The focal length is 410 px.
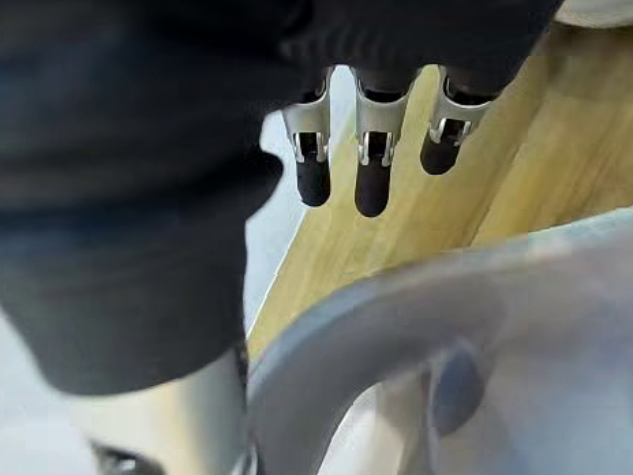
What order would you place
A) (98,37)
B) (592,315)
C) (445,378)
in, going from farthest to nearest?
(445,378) > (592,315) > (98,37)

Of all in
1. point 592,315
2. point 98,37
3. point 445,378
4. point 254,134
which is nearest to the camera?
point 98,37

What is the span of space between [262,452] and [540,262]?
0.095 meters

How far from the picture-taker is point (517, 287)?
119 mm

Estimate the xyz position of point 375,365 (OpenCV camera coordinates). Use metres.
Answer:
(0.020, 0.042, 0.137)

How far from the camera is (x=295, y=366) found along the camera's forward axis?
0.115 meters

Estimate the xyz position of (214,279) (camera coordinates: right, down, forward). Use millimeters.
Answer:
(-15, 6, 61)

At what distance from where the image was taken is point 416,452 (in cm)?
13.8

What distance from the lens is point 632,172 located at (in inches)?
4.35

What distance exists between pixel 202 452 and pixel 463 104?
10.2 cm

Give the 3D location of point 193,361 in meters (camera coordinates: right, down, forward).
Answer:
(-0.018, 0.018, 0.062)

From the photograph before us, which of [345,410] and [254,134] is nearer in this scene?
[254,134]

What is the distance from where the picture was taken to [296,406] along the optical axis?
12.3 centimetres

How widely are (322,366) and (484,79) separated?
0.088m

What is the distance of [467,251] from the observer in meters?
0.130

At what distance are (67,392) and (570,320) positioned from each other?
123 millimetres

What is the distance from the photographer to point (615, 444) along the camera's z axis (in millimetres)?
107

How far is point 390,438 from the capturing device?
14.1 centimetres

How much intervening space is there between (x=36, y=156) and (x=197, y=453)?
0.163 ft

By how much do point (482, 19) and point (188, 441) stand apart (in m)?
0.081

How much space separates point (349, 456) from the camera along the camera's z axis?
0.143 metres

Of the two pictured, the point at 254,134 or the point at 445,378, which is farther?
the point at 445,378

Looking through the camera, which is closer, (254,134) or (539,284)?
(254,134)
